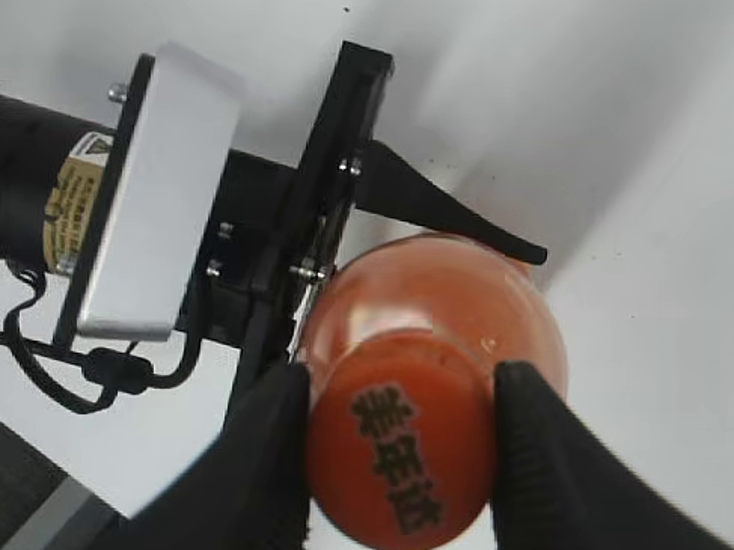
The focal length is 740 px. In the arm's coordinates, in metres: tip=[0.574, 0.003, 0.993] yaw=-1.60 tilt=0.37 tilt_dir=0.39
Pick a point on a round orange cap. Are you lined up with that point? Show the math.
Round orange cap: at (401, 460)
Where the gripper would land: (405, 420)
Offset right in the image ≈ 0.002 m
Offset up in the image ≈ 0.000 m
Image right, in the arm's axes = (cos(yaw), sin(yaw)) = (cos(-1.60), sin(-1.60)) = (-0.029, -1.000)
Image up, in the arm's axes = (-sin(yaw), cos(yaw)) = (1.000, -0.029)
Move = offset right * image right + offset up * image up = 0.002 * (-0.029, -1.000) + 0.000 * (1.000, -0.029) = (0.000, -0.002) m
New position = tip + move = (0.574, 0.003) + (0.000, -0.002) = (0.574, 0.001) m
Distance to move = sqrt(0.000^2 + (-0.002)^2) = 0.002 m
Lined up (within 0.02 m)? 0.002 < 0.02, so yes
